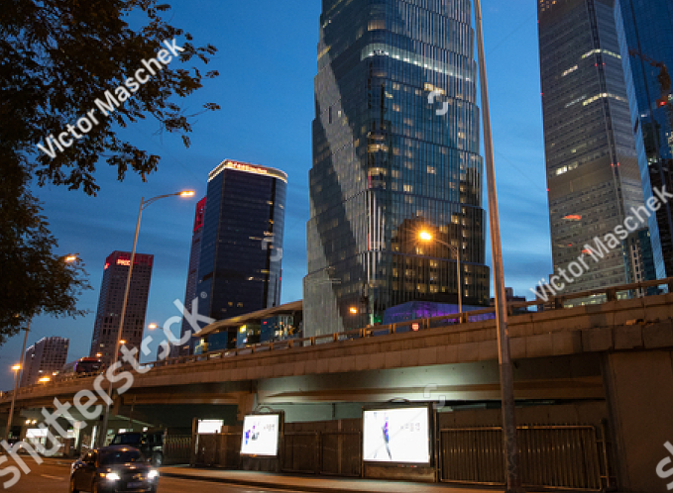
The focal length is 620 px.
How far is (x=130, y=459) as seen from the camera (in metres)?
20.9

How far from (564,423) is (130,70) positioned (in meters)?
15.4

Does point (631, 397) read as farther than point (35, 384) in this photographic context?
No

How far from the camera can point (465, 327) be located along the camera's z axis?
75.7 feet

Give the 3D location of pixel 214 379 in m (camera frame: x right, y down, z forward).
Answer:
(-6.47, 7.16, 38.88)

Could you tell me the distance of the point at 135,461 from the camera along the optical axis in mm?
20812

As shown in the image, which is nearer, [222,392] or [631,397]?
[631,397]

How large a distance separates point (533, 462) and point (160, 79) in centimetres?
1611

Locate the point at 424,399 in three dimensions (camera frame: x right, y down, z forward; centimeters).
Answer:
(461, 725, 3186)

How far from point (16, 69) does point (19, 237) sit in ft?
40.0

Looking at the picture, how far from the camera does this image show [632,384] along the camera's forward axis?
15853 millimetres

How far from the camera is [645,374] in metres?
15.5

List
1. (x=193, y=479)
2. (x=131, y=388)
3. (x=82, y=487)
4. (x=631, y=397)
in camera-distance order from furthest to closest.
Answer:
1. (x=131, y=388)
2. (x=193, y=479)
3. (x=82, y=487)
4. (x=631, y=397)

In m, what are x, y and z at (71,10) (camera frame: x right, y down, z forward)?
(-2.98, -2.77, 7.41)

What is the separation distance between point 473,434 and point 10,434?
6969 centimetres

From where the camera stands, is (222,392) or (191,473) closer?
(191,473)

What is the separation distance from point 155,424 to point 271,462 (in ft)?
111

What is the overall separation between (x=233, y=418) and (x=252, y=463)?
70.7ft

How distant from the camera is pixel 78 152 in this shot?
7.88m

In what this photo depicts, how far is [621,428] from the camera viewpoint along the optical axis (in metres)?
16.1

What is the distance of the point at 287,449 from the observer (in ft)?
103

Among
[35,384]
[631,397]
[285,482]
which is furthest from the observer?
[35,384]

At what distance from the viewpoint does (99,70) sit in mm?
7256
